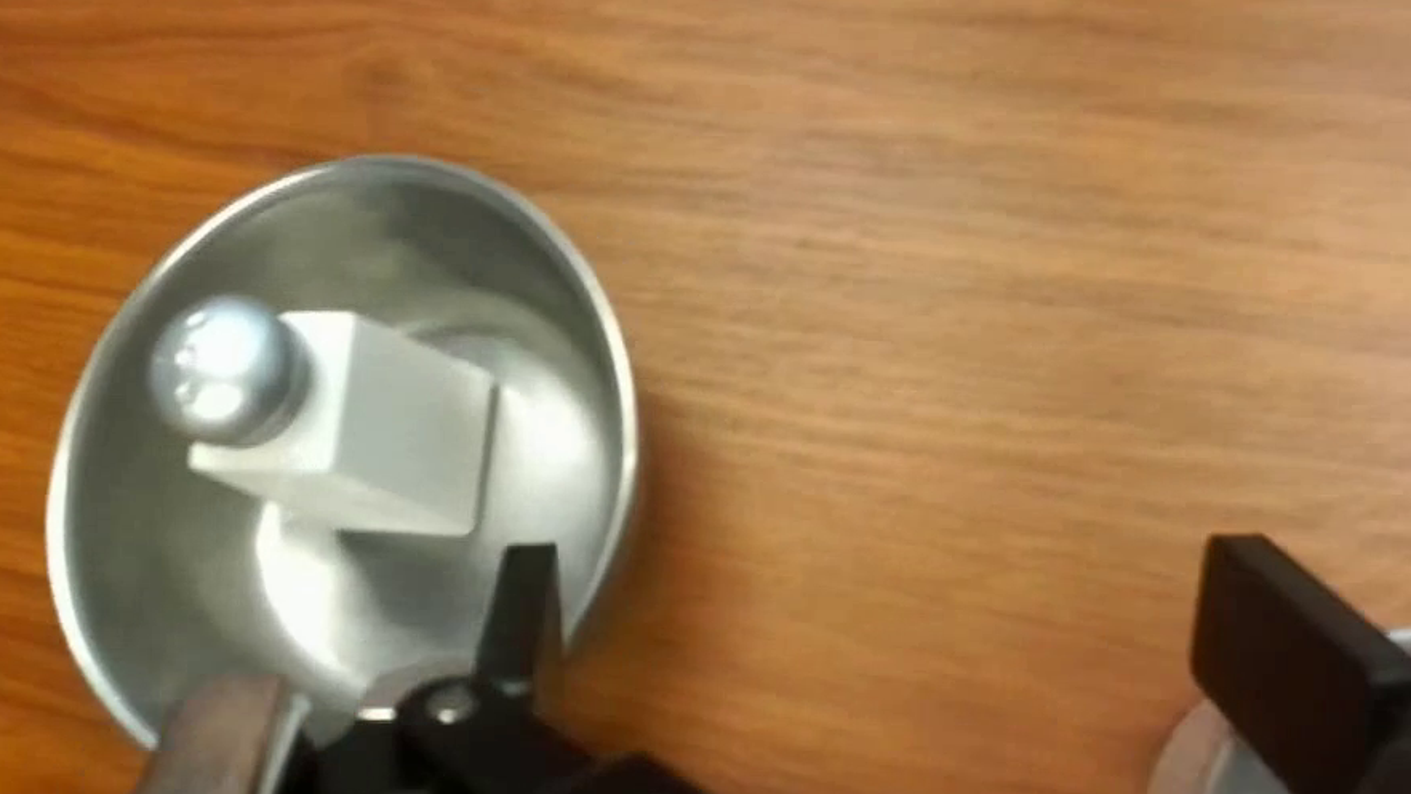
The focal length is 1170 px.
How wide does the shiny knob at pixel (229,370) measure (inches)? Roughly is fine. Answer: 1 inch
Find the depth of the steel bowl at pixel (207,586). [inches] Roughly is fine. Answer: 10 inches
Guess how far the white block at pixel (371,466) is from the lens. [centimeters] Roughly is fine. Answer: 21 centimeters
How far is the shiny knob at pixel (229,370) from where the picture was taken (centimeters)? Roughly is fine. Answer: 20 centimeters
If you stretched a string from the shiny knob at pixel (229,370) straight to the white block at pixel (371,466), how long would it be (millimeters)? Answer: 31 millimeters
